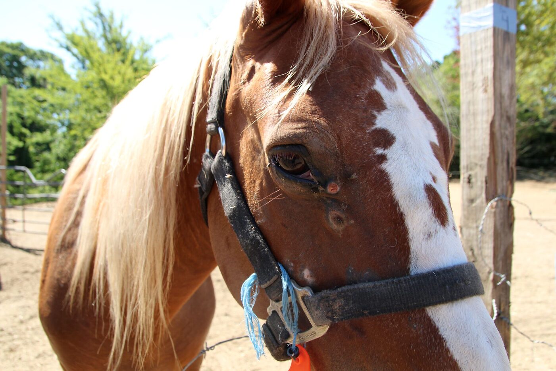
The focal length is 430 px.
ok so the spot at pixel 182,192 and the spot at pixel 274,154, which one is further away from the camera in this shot the spot at pixel 182,192
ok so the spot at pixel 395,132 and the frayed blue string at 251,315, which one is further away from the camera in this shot the frayed blue string at 251,315
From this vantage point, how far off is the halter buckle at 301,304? 48cm
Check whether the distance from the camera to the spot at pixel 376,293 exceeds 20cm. yep
